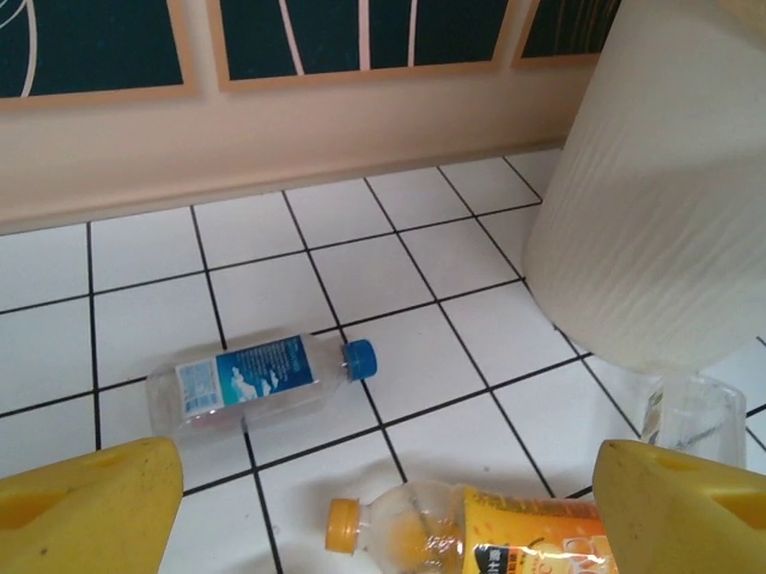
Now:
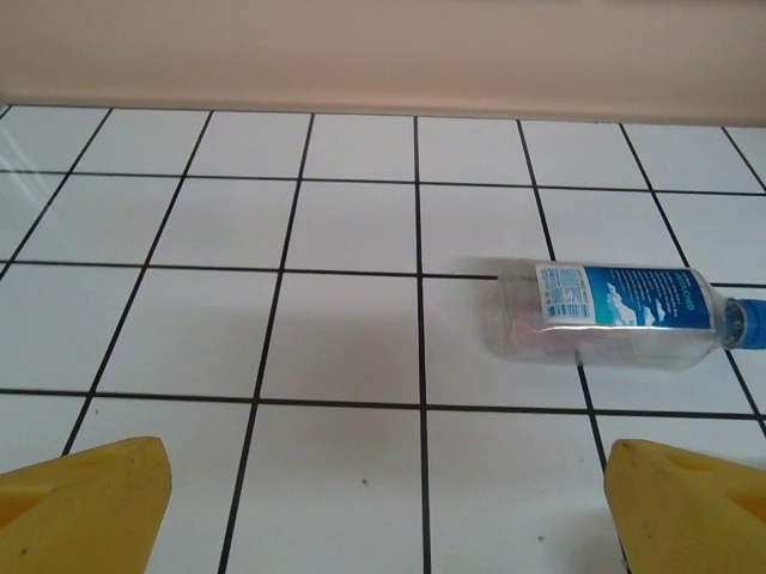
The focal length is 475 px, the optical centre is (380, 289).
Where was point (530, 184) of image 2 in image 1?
[203, 269]
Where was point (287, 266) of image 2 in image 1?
out of view
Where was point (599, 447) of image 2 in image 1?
[261, 499]
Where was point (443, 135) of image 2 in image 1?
[119, 236]
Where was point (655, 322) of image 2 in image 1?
[271, 390]
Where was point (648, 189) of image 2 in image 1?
[304, 249]
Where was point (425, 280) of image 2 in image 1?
[101, 394]
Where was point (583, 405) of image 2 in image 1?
[248, 467]
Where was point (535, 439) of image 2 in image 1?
[207, 512]
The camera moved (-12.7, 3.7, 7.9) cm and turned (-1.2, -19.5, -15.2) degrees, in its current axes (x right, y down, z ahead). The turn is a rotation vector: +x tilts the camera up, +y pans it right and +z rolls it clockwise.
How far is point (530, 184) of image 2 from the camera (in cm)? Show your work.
Match in image 1: (203, 269)
Lens distortion: small
With the camera's turn undone = (203, 269) rotated by (1.2, 19.5, 15.2) degrees = (382, 238)
Shift in x = 382 - 530 = -148 px
Pixels from centre = 382 - 380 = 2 px
Depth = (focal length * move right - pixels from centre * move ahead) / shift = (475 * (-12.7) - 2 * 7.9) / (-148) = (-6032.5 - 15.8) / (-148) = -6048.3 / (-148) = 40.9 cm
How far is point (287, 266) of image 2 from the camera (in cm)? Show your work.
Match in image 1: out of view, so can't triangulate
Depth by eye: about 34.5 cm
